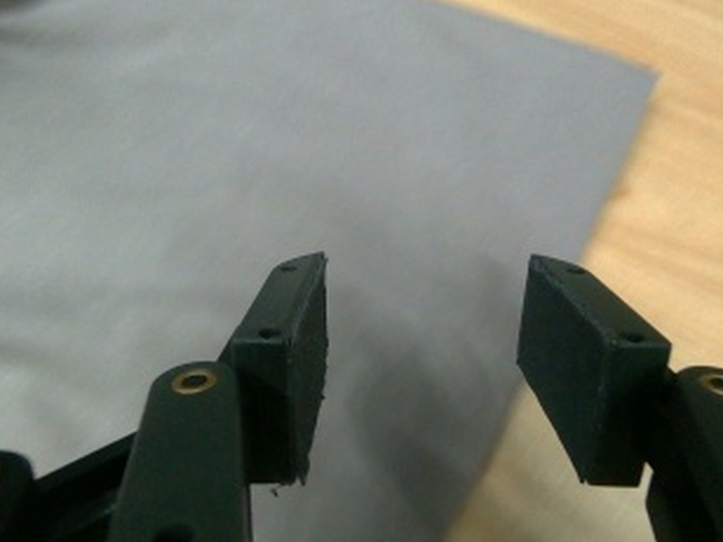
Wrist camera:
How far is pixel (76, 160) from me, looking through this camera? Answer: 167 millimeters
How far is pixel (15, 378) from me, looking through this camera? Answer: 130 millimeters
How far is pixel (634, 55) from me, looking through this camera? Answer: 193 millimeters
How far is pixel (88, 43) from me, looking through this camera? Answer: 201 millimeters
How far is pixel (465, 418) from me, looking through this camera? Answer: 124 millimeters
How far is pixel (714, 104) from me, looking through this camera? Answer: 178 millimeters
